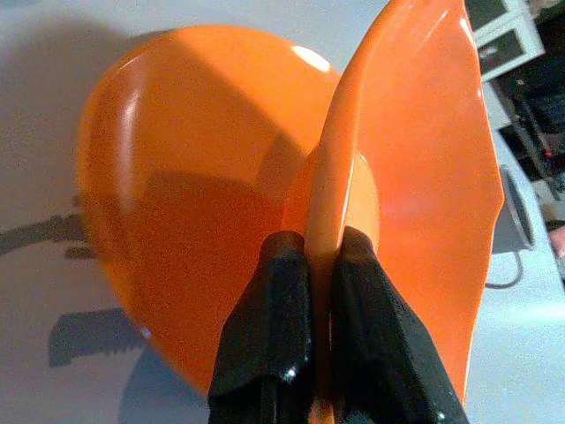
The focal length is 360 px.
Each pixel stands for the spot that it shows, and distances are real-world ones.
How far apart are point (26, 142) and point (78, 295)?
5.2cm

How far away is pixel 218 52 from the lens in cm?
18.3

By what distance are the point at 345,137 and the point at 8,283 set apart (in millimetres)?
103

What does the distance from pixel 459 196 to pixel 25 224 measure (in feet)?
0.665

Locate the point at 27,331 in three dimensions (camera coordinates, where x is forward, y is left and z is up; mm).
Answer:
(103, 74, -34)

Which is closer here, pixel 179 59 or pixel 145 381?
pixel 145 381

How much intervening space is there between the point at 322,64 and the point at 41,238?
0.209 meters

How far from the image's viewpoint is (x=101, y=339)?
4.50 inches

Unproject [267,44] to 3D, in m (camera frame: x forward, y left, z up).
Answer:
(0.214, 0.011, 0.101)

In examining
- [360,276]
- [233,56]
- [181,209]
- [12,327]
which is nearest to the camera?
[360,276]

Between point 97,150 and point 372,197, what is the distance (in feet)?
0.438

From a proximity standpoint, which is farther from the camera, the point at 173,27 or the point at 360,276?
the point at 173,27

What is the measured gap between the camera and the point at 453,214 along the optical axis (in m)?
0.205

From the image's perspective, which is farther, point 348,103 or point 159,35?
point 159,35

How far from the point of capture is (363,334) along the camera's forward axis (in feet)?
0.204

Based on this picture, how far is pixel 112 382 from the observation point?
0.114 meters

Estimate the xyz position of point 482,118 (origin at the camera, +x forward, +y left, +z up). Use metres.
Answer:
(0.183, -0.102, 0.049)

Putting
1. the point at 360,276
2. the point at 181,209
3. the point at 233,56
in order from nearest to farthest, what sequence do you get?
1. the point at 360,276
2. the point at 181,209
3. the point at 233,56

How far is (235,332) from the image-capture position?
0.064m

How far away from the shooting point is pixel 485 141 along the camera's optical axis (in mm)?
191

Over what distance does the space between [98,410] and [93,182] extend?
0.072 meters

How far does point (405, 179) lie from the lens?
0.197 meters

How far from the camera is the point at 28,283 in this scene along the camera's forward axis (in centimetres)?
10.6
